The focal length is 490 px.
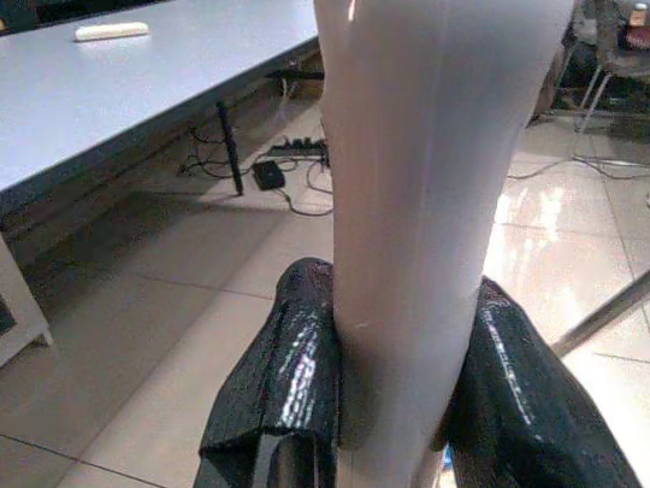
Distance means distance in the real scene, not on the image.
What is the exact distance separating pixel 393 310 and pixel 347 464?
1.29 inches

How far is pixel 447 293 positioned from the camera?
0.06 meters

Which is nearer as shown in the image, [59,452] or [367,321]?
[367,321]

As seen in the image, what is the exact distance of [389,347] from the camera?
0.07m

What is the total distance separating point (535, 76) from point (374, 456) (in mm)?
60

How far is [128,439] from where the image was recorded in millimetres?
933

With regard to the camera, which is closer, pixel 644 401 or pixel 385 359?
pixel 385 359

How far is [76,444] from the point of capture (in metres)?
0.94

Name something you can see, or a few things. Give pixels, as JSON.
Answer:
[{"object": "smooth pale broom handle", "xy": [426, 195]}]

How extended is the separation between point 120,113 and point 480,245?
0.48 meters

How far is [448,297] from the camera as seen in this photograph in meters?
0.06

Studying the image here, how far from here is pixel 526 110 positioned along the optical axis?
0.209 ft

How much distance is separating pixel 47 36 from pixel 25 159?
26.64 inches

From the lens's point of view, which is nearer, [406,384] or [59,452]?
[406,384]

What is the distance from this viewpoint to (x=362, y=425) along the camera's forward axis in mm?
74

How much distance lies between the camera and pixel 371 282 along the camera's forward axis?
6.0cm

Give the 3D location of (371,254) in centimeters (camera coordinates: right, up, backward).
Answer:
(0.6, -0.1, -5.8)

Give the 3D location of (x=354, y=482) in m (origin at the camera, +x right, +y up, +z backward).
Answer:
(0.005, -0.040, -0.081)
